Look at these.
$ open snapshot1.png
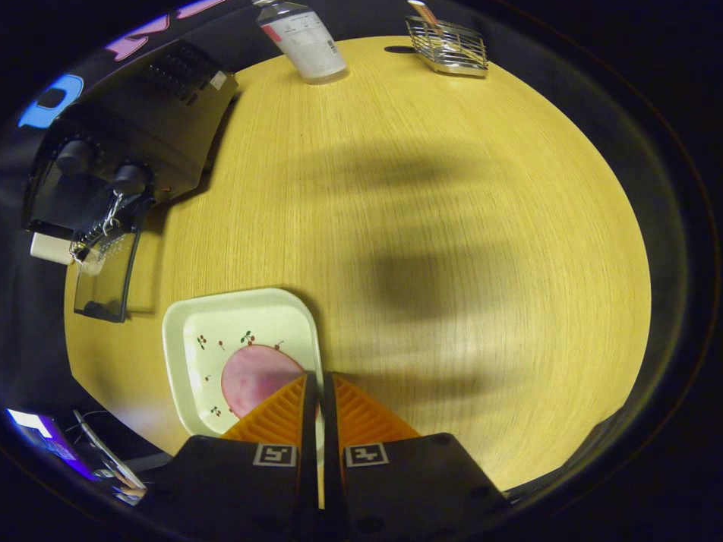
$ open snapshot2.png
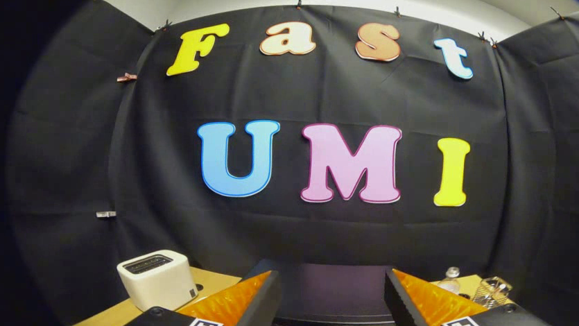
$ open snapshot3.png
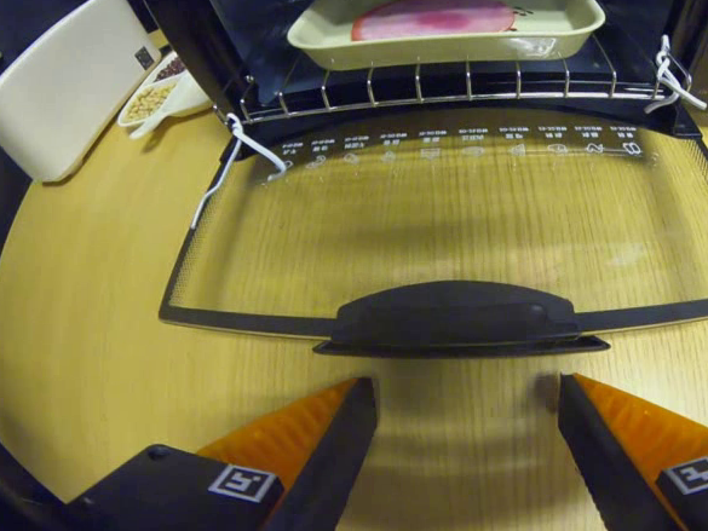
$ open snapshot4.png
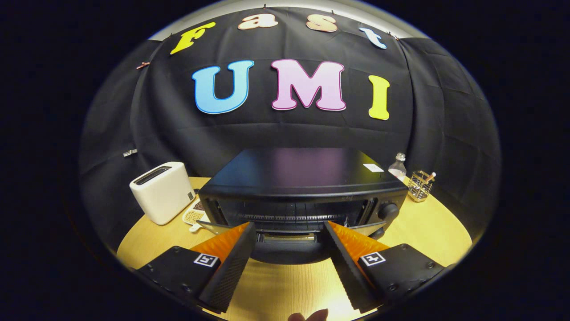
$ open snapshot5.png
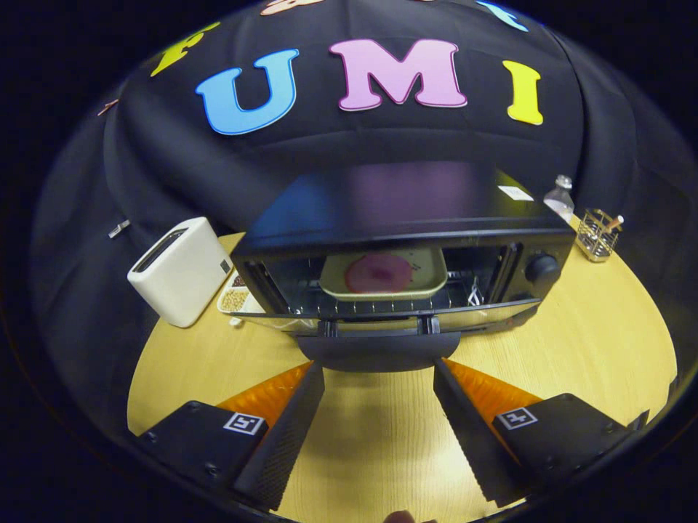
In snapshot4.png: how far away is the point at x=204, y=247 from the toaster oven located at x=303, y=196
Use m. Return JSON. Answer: {"estimate_m": 0.129}
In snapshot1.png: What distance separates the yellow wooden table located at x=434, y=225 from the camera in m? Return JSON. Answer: {"estimate_m": 0.153}
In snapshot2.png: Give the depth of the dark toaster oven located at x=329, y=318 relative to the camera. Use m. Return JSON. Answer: {"estimate_m": 0.247}
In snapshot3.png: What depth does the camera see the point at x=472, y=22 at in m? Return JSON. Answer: {"estimate_m": 0.156}
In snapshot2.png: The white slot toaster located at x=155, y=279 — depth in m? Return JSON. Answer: {"estimate_m": 0.406}
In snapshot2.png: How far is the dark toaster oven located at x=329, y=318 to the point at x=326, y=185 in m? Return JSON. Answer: {"estimate_m": 0.567}
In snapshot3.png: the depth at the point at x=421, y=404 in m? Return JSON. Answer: {"estimate_m": 0.169}
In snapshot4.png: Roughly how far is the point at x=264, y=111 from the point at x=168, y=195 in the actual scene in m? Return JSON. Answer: {"estimate_m": 0.552}
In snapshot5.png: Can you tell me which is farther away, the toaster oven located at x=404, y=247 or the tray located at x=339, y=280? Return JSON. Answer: {"estimate": "tray"}
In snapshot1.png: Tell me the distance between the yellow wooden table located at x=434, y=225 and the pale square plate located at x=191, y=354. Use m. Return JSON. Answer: {"estimate_m": 0.229}
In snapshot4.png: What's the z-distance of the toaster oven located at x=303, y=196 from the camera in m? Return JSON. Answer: {"estimate_m": 0.175}
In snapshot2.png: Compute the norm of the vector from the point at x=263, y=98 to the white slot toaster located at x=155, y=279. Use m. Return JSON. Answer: {"estimate_m": 0.769}
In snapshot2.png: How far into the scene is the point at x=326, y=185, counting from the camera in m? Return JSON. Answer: {"estimate_m": 0.785}
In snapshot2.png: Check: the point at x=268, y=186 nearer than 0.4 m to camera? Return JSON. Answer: {"estimate": false}
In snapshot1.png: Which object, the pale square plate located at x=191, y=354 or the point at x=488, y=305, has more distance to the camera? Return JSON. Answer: {"estimate": "pale square plate located at x=191, y=354"}
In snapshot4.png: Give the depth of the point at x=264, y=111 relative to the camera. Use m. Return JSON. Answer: {"estimate_m": 0.621}
